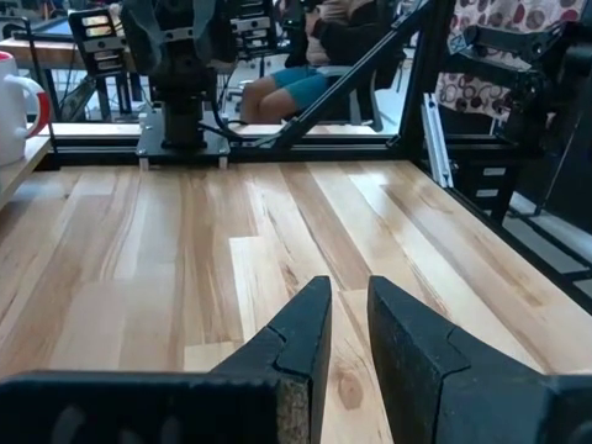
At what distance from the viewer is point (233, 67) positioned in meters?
0.396

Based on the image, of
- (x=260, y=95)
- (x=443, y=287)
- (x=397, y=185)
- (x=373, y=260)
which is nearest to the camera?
(x=443, y=287)

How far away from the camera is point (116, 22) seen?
1.220ft

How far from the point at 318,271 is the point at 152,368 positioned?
0.170 metres

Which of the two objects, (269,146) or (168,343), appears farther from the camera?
(269,146)

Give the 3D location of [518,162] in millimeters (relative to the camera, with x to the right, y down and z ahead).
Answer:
(405, -109, 703)

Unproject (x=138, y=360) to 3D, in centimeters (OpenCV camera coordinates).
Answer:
(-11.0, 9.7, 28.5)

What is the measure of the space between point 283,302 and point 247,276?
0.047 meters

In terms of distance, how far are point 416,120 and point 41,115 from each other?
19.72 inches

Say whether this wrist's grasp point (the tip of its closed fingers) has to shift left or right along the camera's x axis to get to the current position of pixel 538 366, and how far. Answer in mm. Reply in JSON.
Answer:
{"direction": "right", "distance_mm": 172}

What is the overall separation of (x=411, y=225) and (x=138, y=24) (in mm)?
349

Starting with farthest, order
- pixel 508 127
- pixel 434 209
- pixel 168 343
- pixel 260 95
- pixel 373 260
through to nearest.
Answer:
pixel 260 95 → pixel 508 127 → pixel 434 209 → pixel 373 260 → pixel 168 343

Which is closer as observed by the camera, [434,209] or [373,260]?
[373,260]

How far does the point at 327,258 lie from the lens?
1.337 feet

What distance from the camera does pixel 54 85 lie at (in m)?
1.537

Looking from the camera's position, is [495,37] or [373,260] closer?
[373,260]

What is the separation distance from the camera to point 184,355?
0.290 metres

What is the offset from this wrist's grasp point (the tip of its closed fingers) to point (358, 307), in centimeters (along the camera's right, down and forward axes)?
(3.8, 5.4, 23.6)

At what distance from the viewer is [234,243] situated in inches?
16.50

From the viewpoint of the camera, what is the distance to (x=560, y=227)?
227.1 centimetres

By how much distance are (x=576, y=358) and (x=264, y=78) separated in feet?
5.760

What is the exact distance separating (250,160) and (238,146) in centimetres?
2.8

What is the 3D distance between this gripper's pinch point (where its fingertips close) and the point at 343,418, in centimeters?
18.0

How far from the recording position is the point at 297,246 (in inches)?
16.62

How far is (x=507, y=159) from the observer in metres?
0.695

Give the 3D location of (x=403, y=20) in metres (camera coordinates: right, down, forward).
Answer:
(0.152, -0.284, 0.555)

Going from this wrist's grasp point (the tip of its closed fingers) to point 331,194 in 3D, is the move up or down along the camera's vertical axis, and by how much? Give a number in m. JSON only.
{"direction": "up", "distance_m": 0.057}
